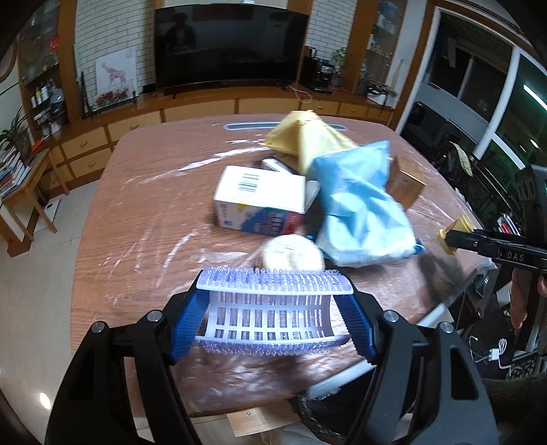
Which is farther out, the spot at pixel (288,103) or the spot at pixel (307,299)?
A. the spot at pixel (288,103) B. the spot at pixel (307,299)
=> A
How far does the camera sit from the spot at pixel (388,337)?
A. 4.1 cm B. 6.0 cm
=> B
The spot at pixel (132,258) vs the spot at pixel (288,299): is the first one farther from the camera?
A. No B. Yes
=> B
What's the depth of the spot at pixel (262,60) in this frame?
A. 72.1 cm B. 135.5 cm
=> B
